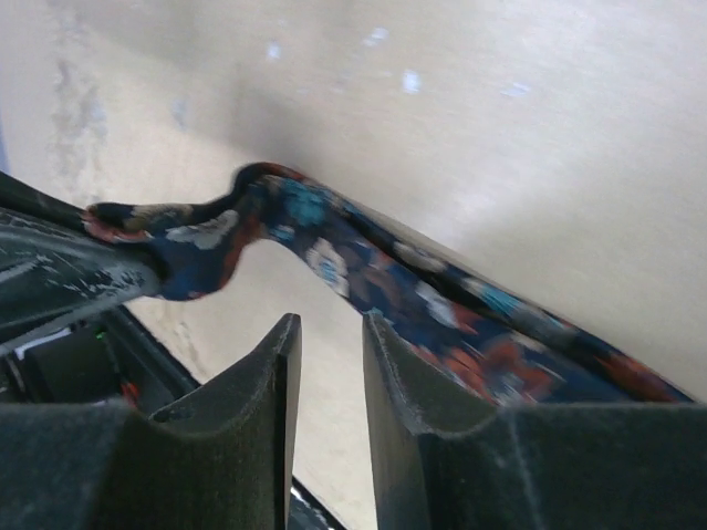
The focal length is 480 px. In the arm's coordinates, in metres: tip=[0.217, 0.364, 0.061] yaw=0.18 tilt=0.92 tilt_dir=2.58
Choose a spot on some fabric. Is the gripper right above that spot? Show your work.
Fabric: at (518, 354)
Going straight down, the gripper lands at: (395, 294)
Error right in the picture ≈ 0.046 m
Error up in the picture ≈ -0.007 m
Picture right, in the arm's axes = (cos(yaw), sin(yaw)) = (cos(0.18), sin(0.18)) = (0.984, 0.179)
Picture up, in the arm's axes = (-sin(yaw), cos(yaw)) = (-0.179, 0.984)
Move = error right × picture right + error up × picture up = 0.046 × (0.984, 0.179) + (-0.007) × (-0.179, 0.984) = (0.047, 0.001) m
Target = tip + move = (0.217, 0.364) + (0.047, 0.001) = (0.264, 0.365) m
Distance to move = √(0.047² + 0.001²) = 0.047 m
Lined up (within 0.02 m)? 0.047 ≥ 0.02, so no
